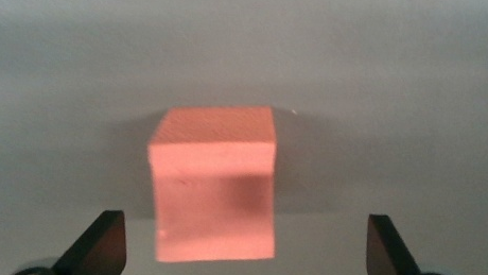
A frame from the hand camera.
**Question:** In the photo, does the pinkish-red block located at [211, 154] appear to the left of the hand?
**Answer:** yes

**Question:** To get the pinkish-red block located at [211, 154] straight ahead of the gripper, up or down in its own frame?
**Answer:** up

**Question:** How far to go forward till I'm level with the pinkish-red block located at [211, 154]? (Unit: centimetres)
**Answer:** 2.2 cm

